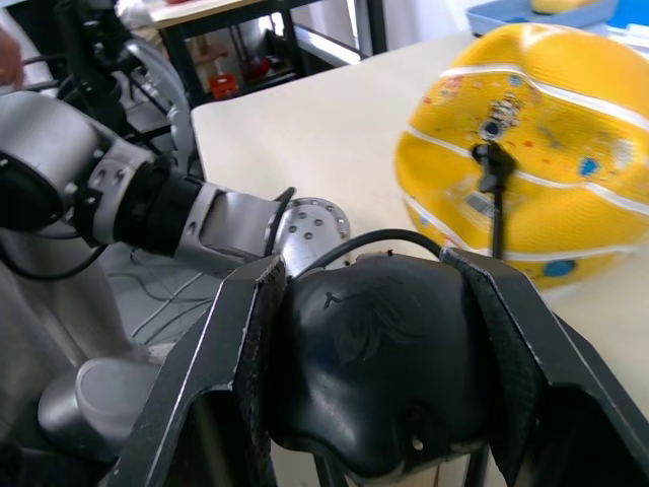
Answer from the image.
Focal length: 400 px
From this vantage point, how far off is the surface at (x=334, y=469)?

Approximately 66 millimeters.

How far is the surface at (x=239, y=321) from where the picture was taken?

Estimated at 67 millimeters.

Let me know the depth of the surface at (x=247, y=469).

64 millimeters.

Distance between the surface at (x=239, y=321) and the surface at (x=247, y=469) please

I'd say 24 millimeters.

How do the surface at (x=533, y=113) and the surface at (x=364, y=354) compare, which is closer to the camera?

The surface at (x=364, y=354) is the nearer one.

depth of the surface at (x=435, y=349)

68 millimeters or so.

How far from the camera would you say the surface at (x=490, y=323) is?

72 millimeters from the camera.

